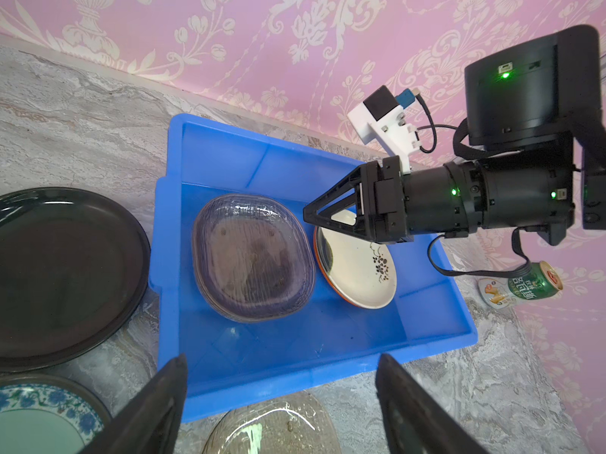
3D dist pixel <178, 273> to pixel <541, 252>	79.7cm
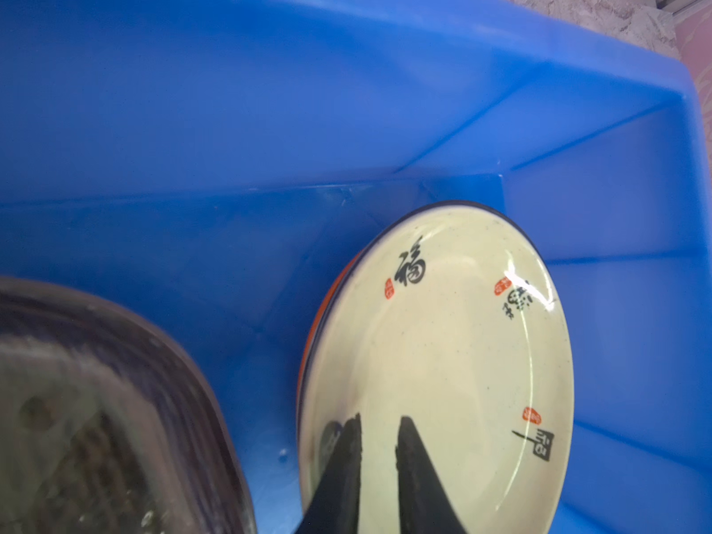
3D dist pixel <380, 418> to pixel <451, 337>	4.8cm
